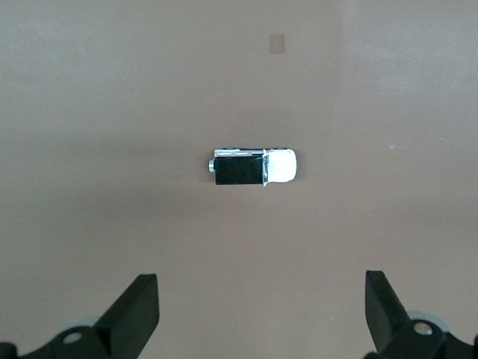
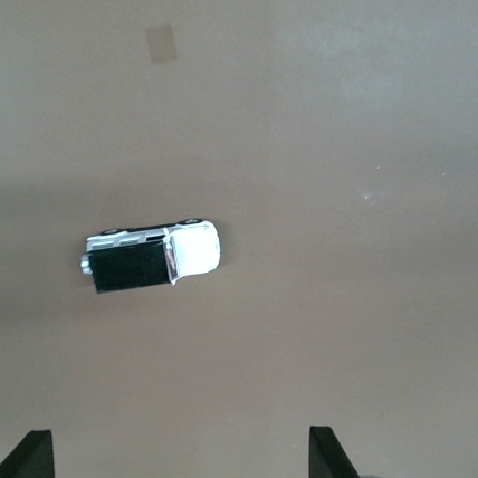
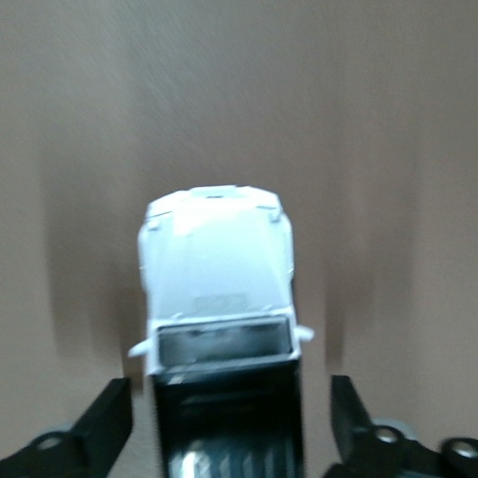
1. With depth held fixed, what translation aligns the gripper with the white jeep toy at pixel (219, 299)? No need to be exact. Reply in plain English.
Jog 1 millimetre left and 48 millimetres up.
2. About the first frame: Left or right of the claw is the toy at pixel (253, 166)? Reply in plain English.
Easy: left.
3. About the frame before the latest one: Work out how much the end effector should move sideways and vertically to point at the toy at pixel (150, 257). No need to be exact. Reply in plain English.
The offset is 46 millimetres left and 56 millimetres up.
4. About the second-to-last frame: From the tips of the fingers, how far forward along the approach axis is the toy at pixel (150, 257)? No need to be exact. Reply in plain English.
About 236 millimetres, forward only.
